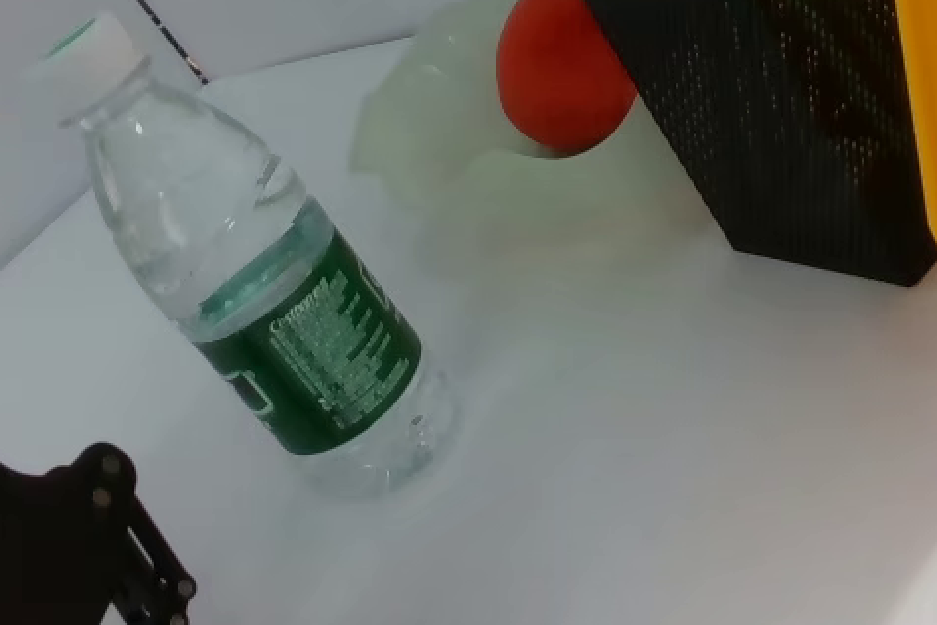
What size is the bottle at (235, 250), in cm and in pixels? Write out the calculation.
Actual span ~ 17.7 cm
Edge pixels: (58, 44), (420, 466)
Span in pixels = sqrt((420 - 58)**2 + (466 - 44)**2) = 556 px
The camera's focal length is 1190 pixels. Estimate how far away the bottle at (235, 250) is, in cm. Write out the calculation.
Distance = focal length * actual span / span in pixels = 1190 * 17.7 / 556 = 37.9 cm
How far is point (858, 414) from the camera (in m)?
0.31
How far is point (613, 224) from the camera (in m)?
0.46
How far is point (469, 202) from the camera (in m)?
0.45
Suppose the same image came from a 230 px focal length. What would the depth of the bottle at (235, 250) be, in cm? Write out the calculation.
Distance = focal length * actual span / span in pixels = 230 * 17.7 / 556 = 7.3 cm
